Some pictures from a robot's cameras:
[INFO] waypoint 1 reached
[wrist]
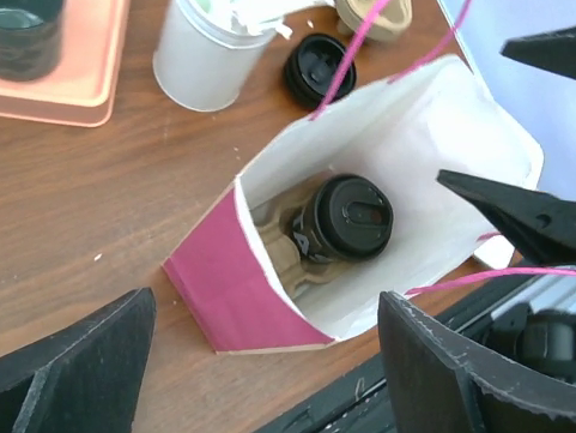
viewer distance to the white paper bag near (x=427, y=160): 41.4 cm
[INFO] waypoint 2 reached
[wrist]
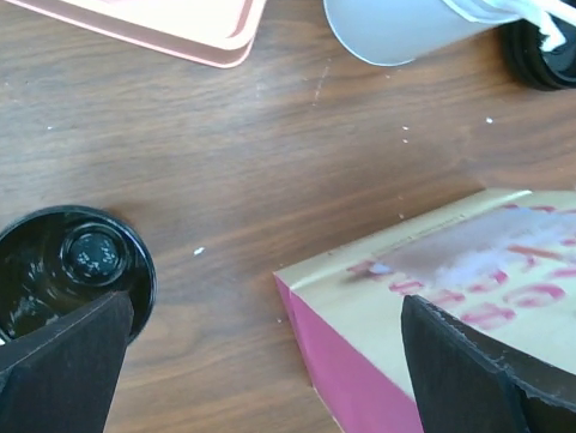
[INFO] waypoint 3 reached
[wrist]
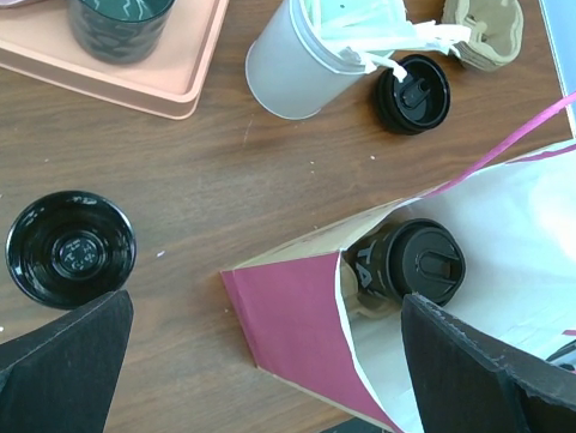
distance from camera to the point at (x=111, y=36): 39.7 cm
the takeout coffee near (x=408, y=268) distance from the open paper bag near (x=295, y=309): 15.1 cm
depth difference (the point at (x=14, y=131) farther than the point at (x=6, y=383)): 34.8 cm
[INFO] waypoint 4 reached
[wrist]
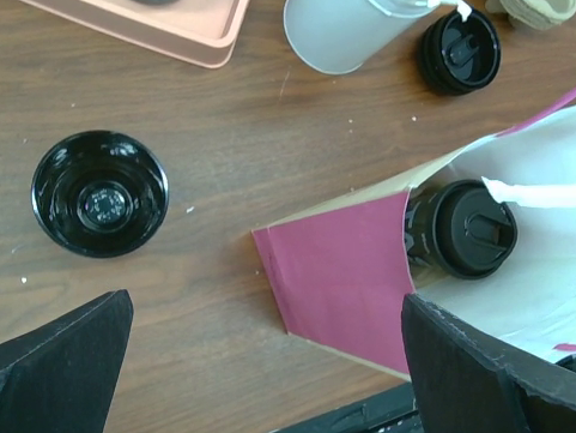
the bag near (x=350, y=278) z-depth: 29.7 cm
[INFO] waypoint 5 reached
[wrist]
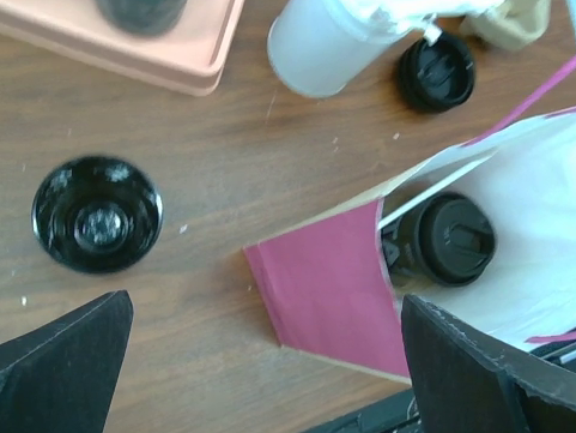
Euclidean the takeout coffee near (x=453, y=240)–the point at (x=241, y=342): 22.5 cm
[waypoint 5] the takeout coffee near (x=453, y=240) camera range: 41.8 cm
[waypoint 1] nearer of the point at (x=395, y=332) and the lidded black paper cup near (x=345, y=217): the point at (x=395, y=332)
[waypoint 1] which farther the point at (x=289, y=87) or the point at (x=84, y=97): the point at (x=289, y=87)
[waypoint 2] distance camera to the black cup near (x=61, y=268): 32.4 cm
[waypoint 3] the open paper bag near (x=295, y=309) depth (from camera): 31.7 cm
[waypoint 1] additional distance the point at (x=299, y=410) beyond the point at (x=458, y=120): 12.8 cm
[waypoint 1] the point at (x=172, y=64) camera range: 49.1 cm
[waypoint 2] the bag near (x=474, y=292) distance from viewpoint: 21.7 cm
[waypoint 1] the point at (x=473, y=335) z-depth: 62.2 cm
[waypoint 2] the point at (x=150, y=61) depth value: 33.8 cm
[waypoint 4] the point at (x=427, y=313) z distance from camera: 12.5 cm
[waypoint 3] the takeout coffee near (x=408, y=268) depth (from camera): 42.4 cm
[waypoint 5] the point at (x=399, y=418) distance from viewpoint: 51.5 cm
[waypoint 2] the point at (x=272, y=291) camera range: 38.1 cm
